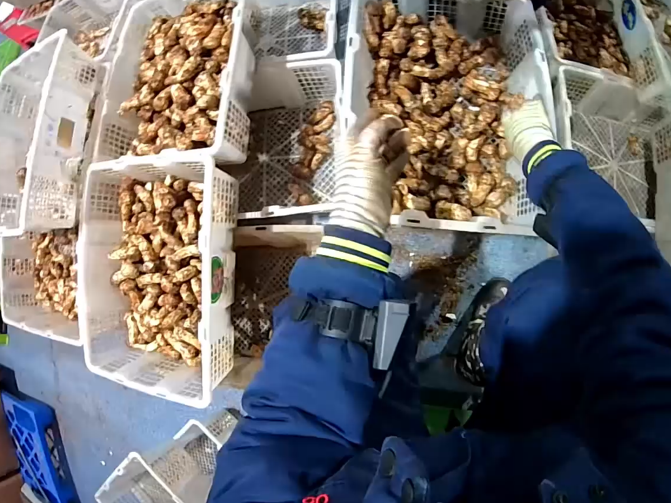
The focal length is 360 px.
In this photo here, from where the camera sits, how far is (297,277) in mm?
352

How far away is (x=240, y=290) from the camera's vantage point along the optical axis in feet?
3.04

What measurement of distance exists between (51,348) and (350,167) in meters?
1.52

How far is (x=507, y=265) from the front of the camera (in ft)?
2.67

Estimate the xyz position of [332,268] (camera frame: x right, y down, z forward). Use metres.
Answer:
(-0.003, 0.016, 0.336)

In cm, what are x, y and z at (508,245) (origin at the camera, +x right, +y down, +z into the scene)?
(42.5, -1.7, 81.0)

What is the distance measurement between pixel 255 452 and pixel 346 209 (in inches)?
9.49

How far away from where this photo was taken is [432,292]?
847mm

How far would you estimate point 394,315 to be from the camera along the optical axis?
0.33 meters

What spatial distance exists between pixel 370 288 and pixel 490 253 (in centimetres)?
60.7

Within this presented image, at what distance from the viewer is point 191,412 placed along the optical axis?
3.183 feet

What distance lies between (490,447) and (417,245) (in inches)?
24.10

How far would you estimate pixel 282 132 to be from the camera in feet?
3.00

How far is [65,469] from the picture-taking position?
1115mm

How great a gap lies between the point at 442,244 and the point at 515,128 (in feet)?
1.32

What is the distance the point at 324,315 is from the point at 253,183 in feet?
2.21

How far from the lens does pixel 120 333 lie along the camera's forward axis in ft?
2.45

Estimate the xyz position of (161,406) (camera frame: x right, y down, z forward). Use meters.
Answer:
(-0.575, 0.517, 1.016)
